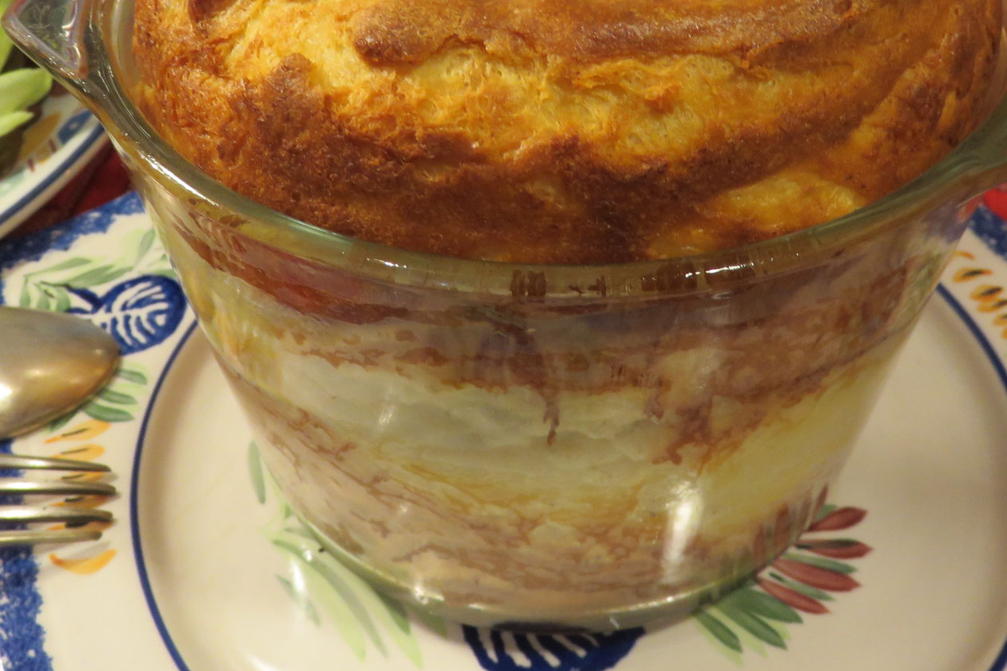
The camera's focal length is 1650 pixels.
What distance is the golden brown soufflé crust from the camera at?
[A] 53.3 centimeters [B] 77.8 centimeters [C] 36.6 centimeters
C
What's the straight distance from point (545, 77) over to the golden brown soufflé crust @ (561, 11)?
1.6 centimeters
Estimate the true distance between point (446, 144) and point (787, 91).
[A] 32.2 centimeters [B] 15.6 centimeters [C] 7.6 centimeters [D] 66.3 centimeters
C
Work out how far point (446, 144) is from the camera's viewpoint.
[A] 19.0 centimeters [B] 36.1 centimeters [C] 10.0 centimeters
B
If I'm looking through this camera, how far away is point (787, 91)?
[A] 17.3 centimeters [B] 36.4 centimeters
B
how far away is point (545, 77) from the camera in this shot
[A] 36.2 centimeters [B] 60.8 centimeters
A
